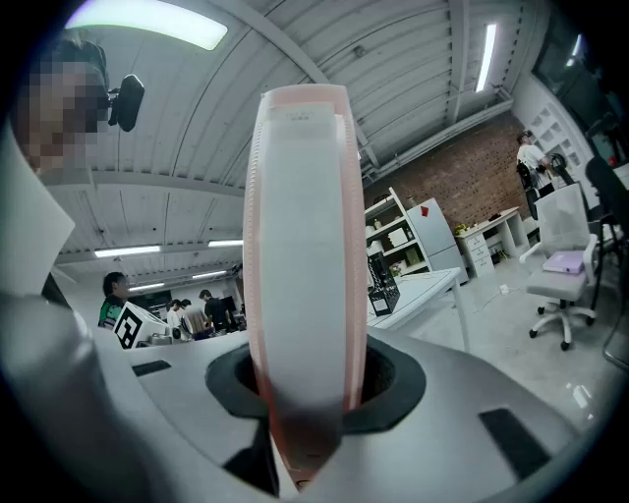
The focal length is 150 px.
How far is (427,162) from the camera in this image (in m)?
2.465

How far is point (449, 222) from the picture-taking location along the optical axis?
238.7 centimetres

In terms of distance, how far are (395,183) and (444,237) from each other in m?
1.601

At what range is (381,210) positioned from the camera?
298.1cm

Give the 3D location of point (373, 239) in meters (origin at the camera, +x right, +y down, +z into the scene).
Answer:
(1.261, -0.266, 3.154)

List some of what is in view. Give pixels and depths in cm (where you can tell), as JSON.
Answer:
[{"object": "folder", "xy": [301, 246], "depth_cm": 5.0}, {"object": "holder", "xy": [382, 286]}]

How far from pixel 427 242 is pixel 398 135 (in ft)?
7.076

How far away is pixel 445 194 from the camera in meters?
2.360

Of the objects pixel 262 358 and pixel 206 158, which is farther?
pixel 206 158

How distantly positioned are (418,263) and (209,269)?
20.715 ft

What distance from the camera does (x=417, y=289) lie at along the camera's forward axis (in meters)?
0.844

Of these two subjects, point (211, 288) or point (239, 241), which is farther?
point (211, 288)

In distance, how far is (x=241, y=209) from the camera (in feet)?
9.430

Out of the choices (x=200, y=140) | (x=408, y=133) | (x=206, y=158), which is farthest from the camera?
(x=408, y=133)

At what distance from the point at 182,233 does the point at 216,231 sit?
798 millimetres

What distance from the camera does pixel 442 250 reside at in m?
2.046

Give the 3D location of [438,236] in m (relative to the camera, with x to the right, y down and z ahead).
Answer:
(2.032, -0.250, 2.065)

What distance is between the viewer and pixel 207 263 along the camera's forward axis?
469.8 centimetres
